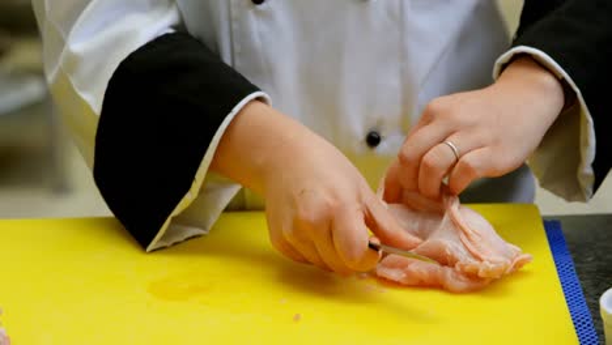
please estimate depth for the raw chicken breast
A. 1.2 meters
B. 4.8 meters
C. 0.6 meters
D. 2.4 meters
A
